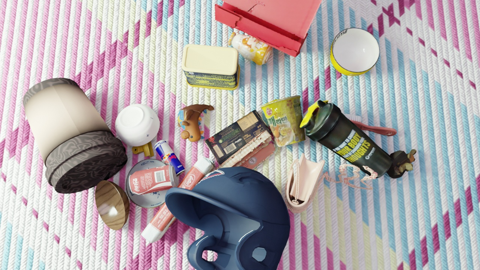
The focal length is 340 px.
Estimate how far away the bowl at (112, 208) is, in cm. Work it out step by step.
Edge pixels: (100, 181), (123, 226)
True size across the line of sight ≈ 11.7 cm
Size in pixels = √((123 − 100)² + (226 − 181)²) = 51 px
Distance = focal length × true size ÷ size in pixels = 340 × 11.7 ÷ 51 = 78.0 cm
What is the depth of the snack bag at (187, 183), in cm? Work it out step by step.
Edge pixels: (209, 159), (147, 241)
True size across the line of sight ≈ 23.9 cm
Size in pixels = √((209 − 147)² + (241 − 159)²) = 103 px
Distance = focal length × true size ÷ size in pixels = 340 × 23.9 ÷ 103 = 78.9 cm
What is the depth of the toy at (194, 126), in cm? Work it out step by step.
Edge pixels: (195, 104), (195, 141)
True size across the line of sight ≈ 9.3 cm
Size in pixels = 141 − 104 = 37 px
Distance = focal length × true size ÷ size in pixels = 340 × 9.3 ÷ 37 = 85.5 cm
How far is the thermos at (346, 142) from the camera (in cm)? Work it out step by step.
Edge pixels: (307, 110), (391, 166)
True size across the line of sight ≈ 23.2 cm
Size in pixels = √((391 − 307)² + (166 − 110)²) = 101 px
Distance = focal length × true size ÷ size in pixels = 340 × 23.2 ÷ 101 = 78.1 cm
